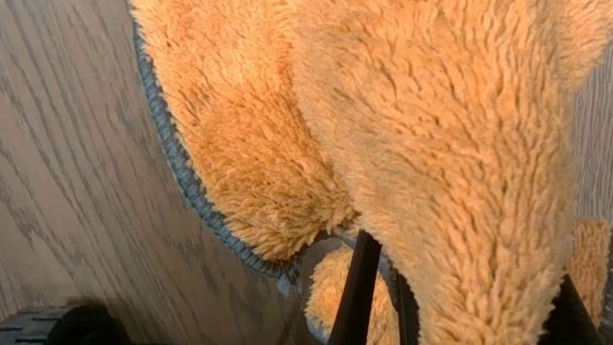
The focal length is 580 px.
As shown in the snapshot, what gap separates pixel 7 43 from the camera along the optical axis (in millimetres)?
497

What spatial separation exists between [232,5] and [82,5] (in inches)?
15.74

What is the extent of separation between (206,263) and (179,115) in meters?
0.430

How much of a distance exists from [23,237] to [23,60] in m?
0.162

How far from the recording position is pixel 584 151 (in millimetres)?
424

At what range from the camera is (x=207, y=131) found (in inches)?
4.59

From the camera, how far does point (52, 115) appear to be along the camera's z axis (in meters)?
0.512

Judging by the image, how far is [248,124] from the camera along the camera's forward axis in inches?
4.49

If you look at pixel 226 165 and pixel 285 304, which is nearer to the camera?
pixel 226 165

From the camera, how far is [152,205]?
52.3 centimetres

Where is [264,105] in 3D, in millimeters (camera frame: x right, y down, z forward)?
(-7, -12, 113)

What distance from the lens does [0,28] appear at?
0.493 m

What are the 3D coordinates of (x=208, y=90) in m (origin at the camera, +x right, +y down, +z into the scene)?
(-0.018, -0.015, 0.116)

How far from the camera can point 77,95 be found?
0.501 meters

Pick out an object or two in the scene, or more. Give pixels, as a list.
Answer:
- cloth [407,83]

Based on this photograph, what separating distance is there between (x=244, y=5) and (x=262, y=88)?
1.6cm
